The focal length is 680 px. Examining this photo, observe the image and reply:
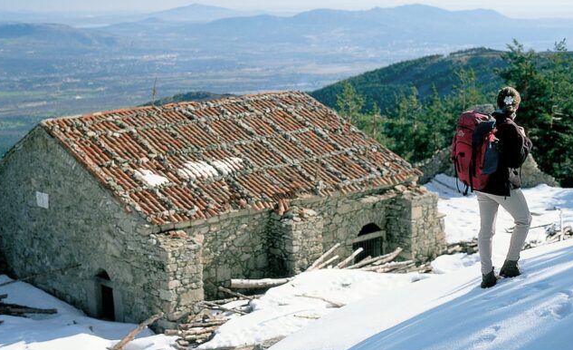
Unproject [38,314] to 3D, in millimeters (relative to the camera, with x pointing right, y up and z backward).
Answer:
(-5647, -3165, -15408)

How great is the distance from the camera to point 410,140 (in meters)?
41.9

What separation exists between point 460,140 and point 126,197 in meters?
8.10

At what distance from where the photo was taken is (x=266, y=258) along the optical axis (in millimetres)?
15532

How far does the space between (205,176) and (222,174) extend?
43 cm

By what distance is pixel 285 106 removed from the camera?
19.4 metres

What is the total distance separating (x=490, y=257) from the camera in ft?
26.0

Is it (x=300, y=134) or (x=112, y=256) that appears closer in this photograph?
(x=112, y=256)

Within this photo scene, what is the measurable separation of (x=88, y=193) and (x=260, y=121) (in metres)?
5.40

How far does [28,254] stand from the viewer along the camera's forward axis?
56.2 ft

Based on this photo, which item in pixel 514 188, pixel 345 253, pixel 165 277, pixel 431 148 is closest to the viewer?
pixel 514 188

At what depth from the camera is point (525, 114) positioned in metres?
32.2

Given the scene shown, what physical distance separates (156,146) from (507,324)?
435 inches

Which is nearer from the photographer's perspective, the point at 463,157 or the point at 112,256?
the point at 463,157

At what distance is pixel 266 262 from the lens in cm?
1554

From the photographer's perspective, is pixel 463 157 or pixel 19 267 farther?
pixel 19 267

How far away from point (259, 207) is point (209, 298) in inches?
88.5

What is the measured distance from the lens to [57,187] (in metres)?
15.6

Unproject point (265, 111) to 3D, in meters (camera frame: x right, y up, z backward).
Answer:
(-0.58, 1.77, -18.90)

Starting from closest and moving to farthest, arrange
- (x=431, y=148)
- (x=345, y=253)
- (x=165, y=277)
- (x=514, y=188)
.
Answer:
(x=514, y=188)
(x=165, y=277)
(x=345, y=253)
(x=431, y=148)

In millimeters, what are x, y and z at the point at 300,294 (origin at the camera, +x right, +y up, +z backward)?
(277, -2296, -13209)

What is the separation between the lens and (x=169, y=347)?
40.1 feet

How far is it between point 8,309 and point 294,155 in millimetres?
7660
